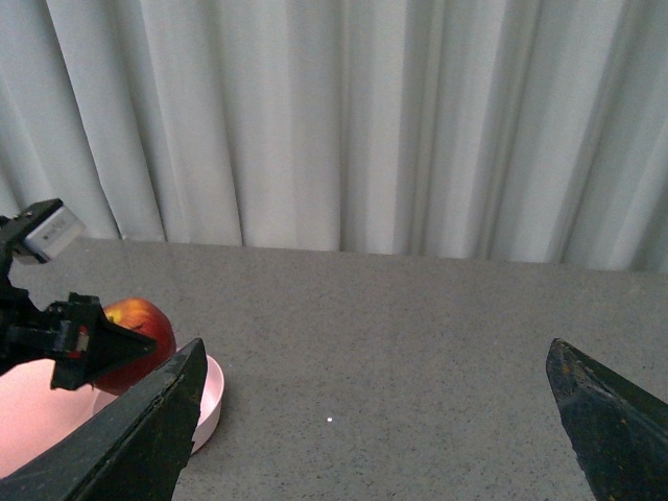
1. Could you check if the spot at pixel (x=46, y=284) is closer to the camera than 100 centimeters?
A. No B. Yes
B
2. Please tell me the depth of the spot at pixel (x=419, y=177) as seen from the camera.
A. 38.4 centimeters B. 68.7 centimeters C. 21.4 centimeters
B
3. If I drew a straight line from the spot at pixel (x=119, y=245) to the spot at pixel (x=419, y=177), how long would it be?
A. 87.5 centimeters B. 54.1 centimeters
B
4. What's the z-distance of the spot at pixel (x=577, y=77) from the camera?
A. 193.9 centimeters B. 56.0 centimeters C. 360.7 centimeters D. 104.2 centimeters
B
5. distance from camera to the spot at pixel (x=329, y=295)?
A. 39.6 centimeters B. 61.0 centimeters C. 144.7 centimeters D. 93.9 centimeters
B
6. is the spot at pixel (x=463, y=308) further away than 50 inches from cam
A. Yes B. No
B
